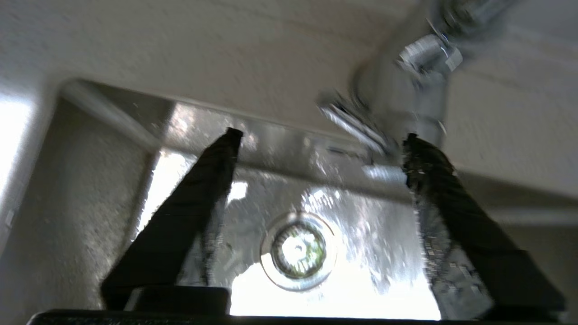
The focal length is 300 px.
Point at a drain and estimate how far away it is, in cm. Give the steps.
Location: (298, 247)
Endpoints: (298, 212), (298, 290)
Span in pixels = 290 - 212 = 78 px
Physical span ≈ 11.9 cm
Distance from the camera = focal length · physical span / span in pixels = 300 · 11.9 / 78 = 45.8 cm
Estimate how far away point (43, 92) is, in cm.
23.0
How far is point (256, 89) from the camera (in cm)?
26.4
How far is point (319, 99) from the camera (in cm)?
26.9
